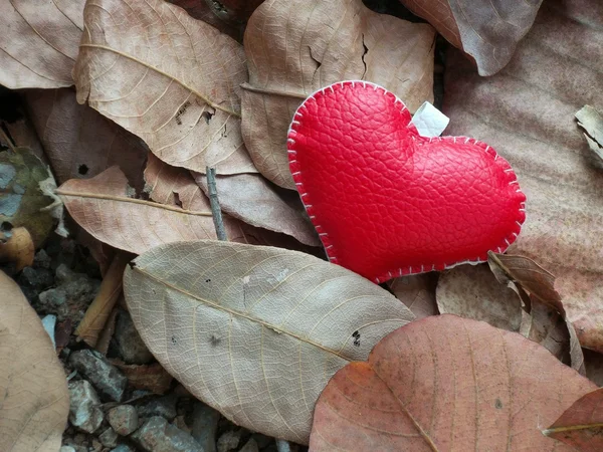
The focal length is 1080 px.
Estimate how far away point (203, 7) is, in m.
0.35
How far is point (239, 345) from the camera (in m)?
0.32
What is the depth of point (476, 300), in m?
0.35
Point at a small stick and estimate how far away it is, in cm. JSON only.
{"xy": [215, 204], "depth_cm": 32.9}
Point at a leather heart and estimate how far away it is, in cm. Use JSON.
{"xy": [398, 186], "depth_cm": 33.5}
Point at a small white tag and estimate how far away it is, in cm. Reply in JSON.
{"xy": [429, 121], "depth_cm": 34.7}
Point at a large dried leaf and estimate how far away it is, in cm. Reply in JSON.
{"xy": [256, 325], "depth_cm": 31.7}
